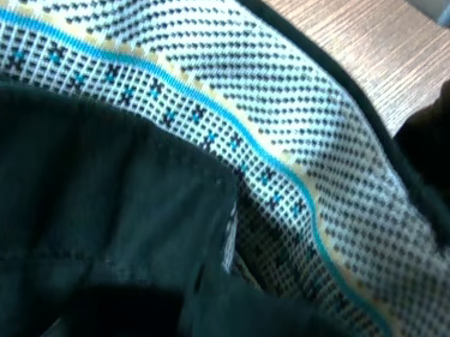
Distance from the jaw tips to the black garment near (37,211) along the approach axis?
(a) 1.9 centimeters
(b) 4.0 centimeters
(b)
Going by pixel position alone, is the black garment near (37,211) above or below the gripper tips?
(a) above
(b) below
(a)
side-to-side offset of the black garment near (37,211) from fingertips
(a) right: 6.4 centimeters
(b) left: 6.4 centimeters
(b)
